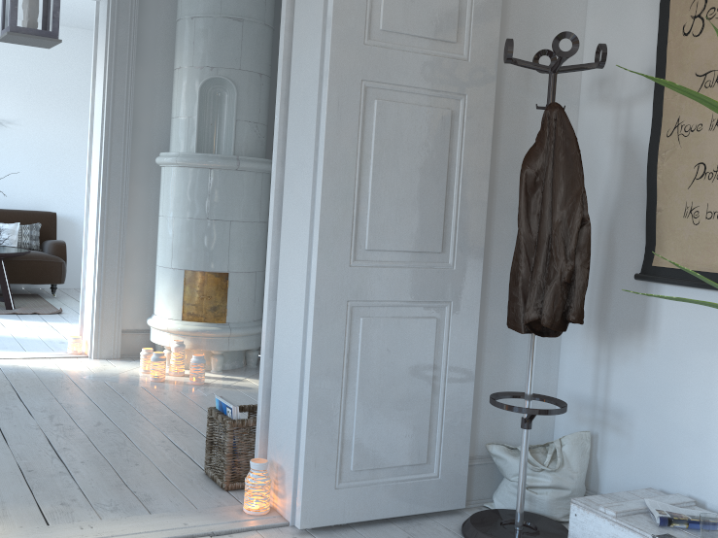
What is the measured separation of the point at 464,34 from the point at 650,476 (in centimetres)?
165

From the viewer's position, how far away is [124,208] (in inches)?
215

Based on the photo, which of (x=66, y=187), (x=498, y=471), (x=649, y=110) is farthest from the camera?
(x=66, y=187)

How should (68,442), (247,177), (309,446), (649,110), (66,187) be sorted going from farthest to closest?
(66,187)
(247,177)
(68,442)
(649,110)
(309,446)

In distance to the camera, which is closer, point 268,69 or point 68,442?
point 68,442

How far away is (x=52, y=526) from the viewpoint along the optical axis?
2.69 metres

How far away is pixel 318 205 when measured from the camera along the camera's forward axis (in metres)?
2.75

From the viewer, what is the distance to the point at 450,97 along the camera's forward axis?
2.95 metres

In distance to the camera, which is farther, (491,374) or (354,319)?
(491,374)

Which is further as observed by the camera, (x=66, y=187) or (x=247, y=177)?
(x=66, y=187)

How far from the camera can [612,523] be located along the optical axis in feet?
8.61

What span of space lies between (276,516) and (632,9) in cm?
219

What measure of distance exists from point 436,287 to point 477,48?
84 cm

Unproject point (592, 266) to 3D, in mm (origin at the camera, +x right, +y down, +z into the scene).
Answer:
(873, -10, 3282)

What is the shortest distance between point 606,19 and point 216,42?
2.67 meters

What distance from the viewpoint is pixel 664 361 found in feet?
9.82

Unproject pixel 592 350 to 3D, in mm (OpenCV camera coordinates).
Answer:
(869, 302, 3275)

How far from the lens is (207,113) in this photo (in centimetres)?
529

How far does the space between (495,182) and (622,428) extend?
99 centimetres

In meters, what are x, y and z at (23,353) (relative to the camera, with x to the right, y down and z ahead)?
(-2.15, 0.54, 5.43)

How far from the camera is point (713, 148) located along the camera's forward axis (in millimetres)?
2794

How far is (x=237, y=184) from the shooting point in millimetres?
5227

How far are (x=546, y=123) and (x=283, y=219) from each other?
3.08ft
